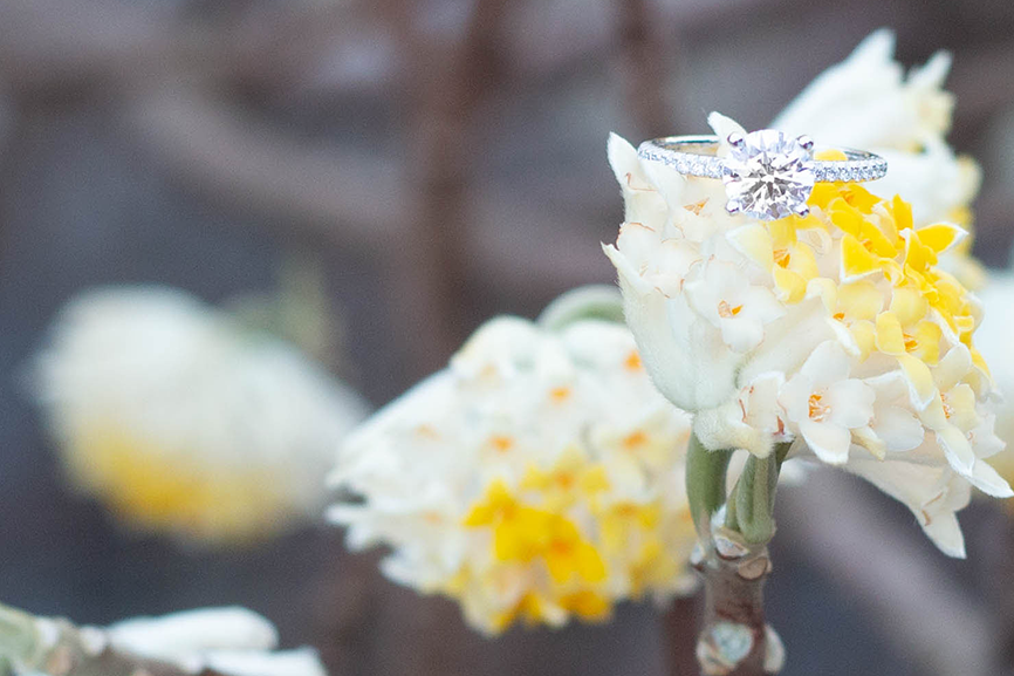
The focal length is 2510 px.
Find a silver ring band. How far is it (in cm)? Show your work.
Position in the image: (718, 168)
Edges: (637, 150), (884, 171)
Size in pixels = √((884 - 637)² + (171 - 150)²) = 248 px
Real size ≈ 1.8 cm
Depth = focal length · real size / size in pixels = 2510 · 1.8 / 248 = 18.2 cm
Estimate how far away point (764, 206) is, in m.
0.184
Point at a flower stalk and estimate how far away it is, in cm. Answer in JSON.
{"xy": [739, 625], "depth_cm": 19.8}
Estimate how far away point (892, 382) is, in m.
0.181
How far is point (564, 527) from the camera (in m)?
0.223
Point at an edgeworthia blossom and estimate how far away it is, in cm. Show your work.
Position in the image: (813, 332)
Edges: (610, 163), (1006, 484)
Size in pixels = √((1006 - 610)² + (484 - 163)²) = 510 px
Real size ≈ 3.7 cm
Depth = focal length · real size / size in pixels = 2510 · 3.7 / 510 = 18.2 cm
